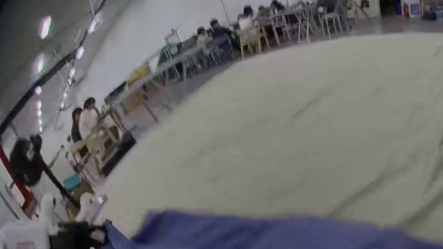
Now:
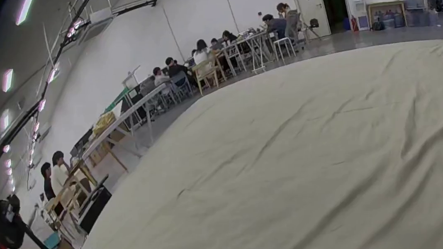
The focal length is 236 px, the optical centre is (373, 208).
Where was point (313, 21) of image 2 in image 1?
[364, 2]
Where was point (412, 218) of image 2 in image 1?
[442, 212]
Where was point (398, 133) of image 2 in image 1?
[439, 122]
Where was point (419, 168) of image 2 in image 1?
out of view
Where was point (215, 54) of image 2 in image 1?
[261, 21]
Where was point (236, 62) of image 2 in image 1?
[282, 32]
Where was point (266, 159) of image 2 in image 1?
[298, 129]
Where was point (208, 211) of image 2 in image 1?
[230, 172]
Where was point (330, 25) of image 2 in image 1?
[381, 8]
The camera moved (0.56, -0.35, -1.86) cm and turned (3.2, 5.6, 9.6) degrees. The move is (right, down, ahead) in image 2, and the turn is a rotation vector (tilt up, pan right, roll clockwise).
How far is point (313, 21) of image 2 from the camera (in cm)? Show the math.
In image 1: (364, 2)
Lens distortion: too large to triangulate
Depth: about 500.8 cm
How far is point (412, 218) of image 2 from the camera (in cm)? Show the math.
In image 1: (442, 212)
Lens distortion: small
Corrected for the turn = (442, 212) rotated by (-3.2, -5.6, -9.6) degrees = (419, 215)
Disparity in x = 419 - 412 = 7 px, too small to triangulate
Depth: about 30.1 cm
